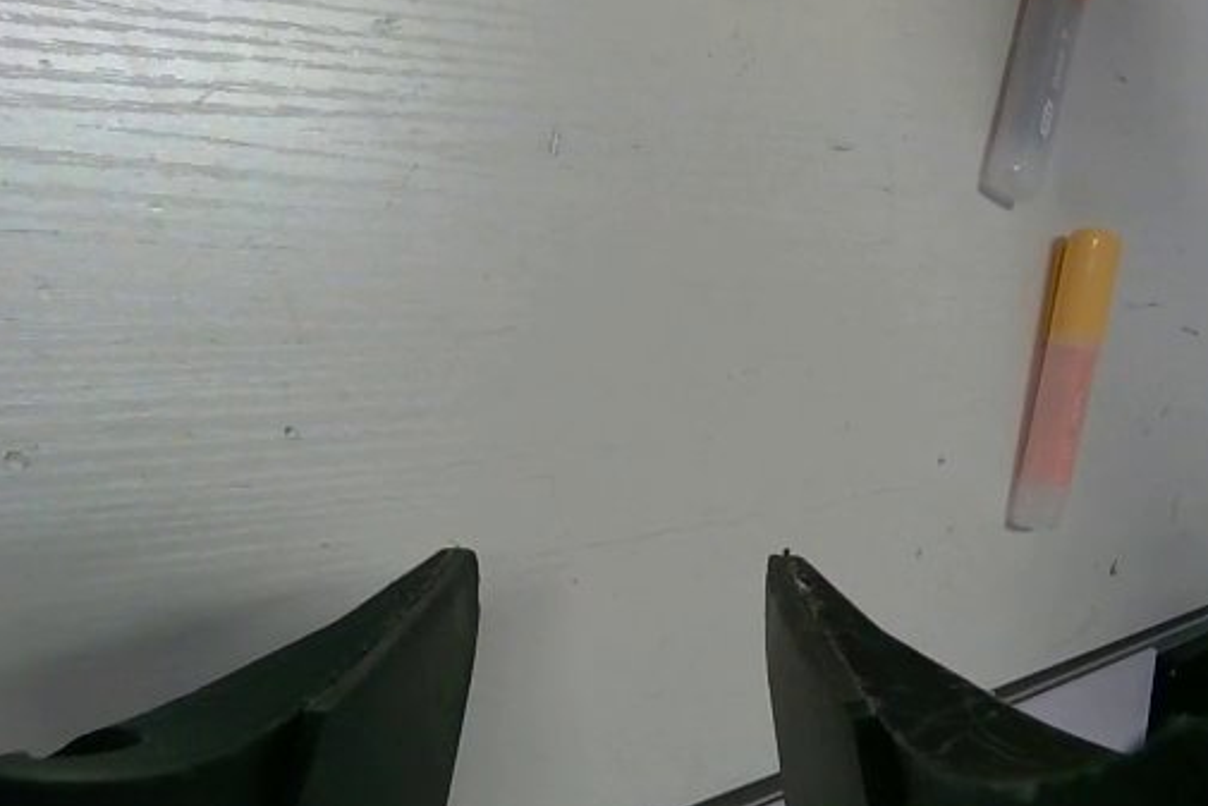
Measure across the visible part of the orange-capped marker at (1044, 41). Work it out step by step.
Actual size ~ 2.1 cm
Opposite edges: (1015, 34), (1073, 48)
Size in pixels = sqrt((1073 - 1015)**2 + (48 - 34)**2) = 60 px
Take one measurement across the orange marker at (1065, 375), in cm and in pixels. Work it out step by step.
Actual size ~ 11.6 cm
Opposite edges: (1037, 528), (1092, 231)
Size in pixels = sqrt((1092 - 1037)**2 + (528 - 231)**2) = 302 px
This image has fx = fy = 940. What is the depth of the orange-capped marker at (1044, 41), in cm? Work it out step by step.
Depth = focal length * actual size / size in pixels = 940 * 2.1 / 60 = 32.9 cm
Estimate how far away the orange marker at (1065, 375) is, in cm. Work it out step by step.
Depth = focal length * actual size / size in pixels = 940 * 11.6 / 302 = 36.1 cm
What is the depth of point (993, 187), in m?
0.340
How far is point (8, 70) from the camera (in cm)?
17.7
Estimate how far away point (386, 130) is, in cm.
21.8
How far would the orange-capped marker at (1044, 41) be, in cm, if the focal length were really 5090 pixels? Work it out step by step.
Depth = focal length * actual size / size in pixels = 5090 * 2.1 / 60 = 178.2 cm
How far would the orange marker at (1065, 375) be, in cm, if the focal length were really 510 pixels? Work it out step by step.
Depth = focal length * actual size / size in pixels = 510 * 11.6 / 302 = 19.6 cm
